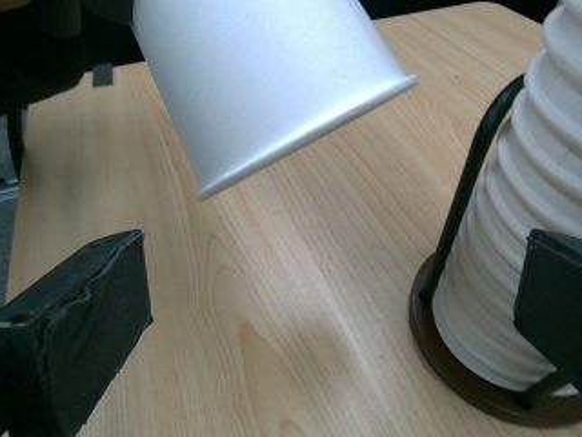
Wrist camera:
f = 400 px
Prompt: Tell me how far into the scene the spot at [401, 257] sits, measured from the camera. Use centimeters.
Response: 25.1 cm, roughly.

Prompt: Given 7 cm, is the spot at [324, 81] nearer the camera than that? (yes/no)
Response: no

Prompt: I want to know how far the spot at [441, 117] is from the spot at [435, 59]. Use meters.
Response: Looks like 0.119 m.

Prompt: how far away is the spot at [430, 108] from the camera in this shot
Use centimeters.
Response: That's 36.8 cm.

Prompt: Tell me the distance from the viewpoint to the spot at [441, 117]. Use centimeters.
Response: It's roughly 35.7 cm from the lens.

